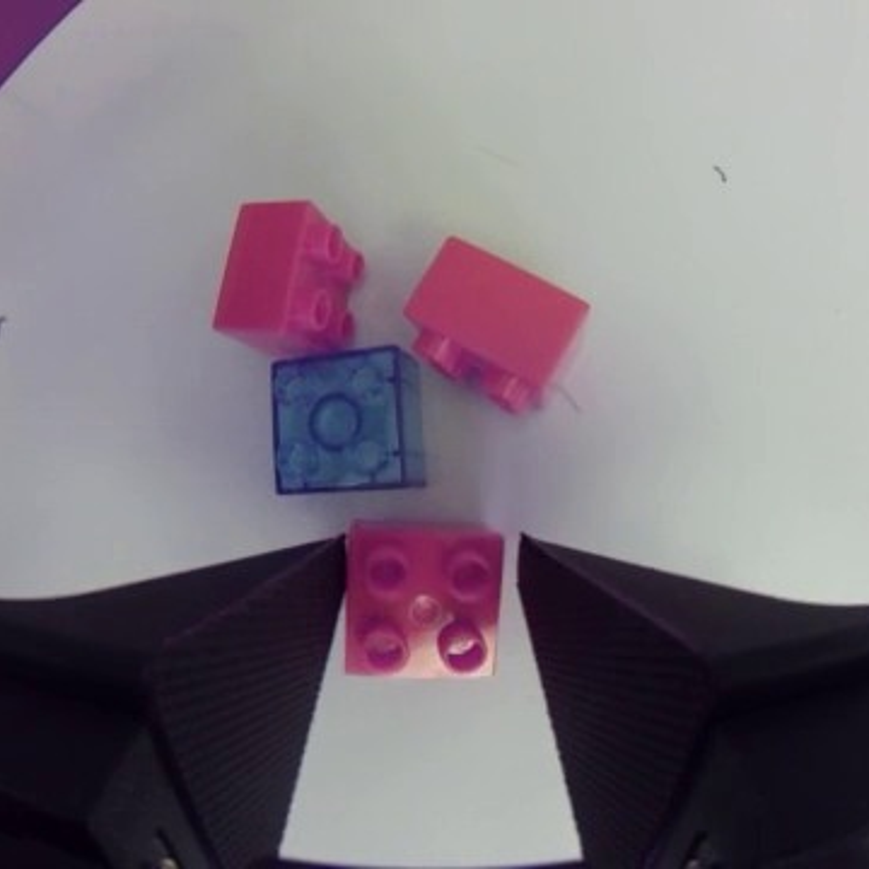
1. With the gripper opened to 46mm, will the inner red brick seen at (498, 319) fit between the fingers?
Yes.
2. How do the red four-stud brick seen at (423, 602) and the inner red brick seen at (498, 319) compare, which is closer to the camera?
inner red brick
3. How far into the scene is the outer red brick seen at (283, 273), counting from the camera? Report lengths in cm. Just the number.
11.2
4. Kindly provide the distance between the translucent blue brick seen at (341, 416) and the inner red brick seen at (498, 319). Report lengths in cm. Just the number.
4.1
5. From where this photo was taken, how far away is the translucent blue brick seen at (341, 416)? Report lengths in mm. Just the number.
118
